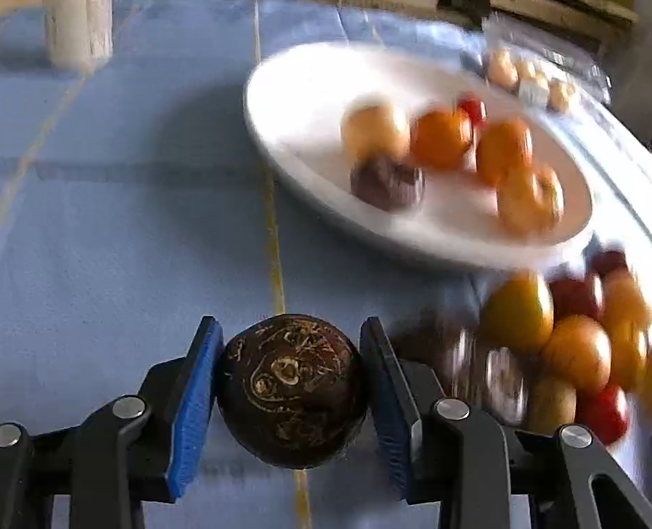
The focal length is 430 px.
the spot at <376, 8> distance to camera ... 117.7 cm
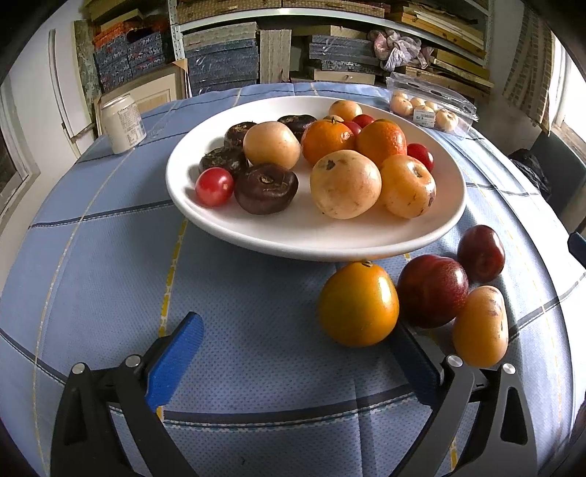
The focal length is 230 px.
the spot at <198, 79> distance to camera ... 89.5 cm
